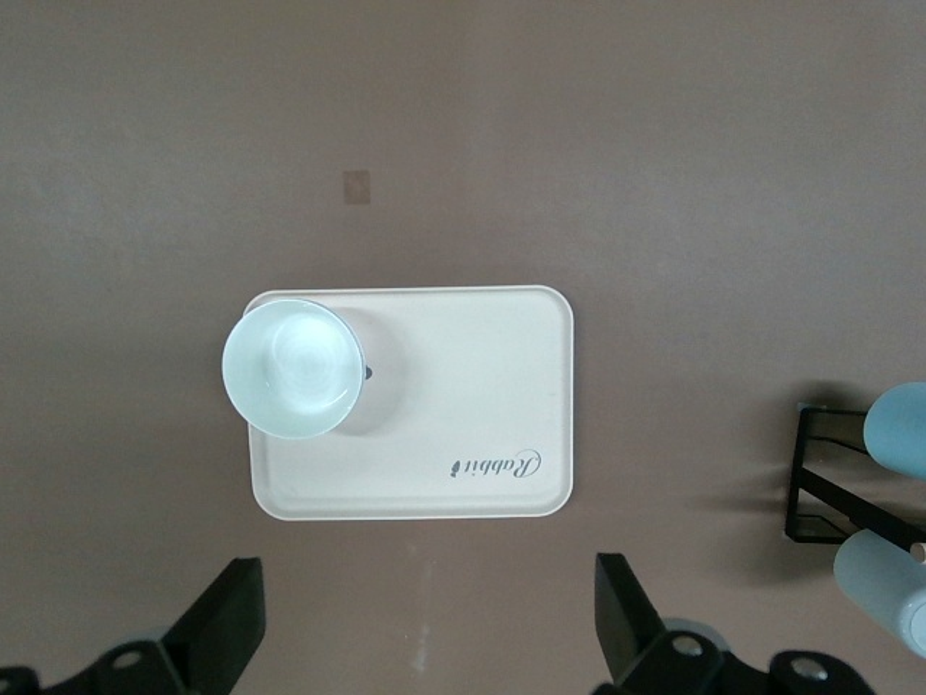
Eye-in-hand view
The light blue cup located at (894, 420) sideways from the fingers: how far? Answer in m. Roughly is fine. Just the number. Count right as positive.
=> +0.33
The light blue cup located at (894, 420): how far in front of the fingers, along the direction the hand points? Answer in m. Roughly is fine. Just the number.
=> 0.26
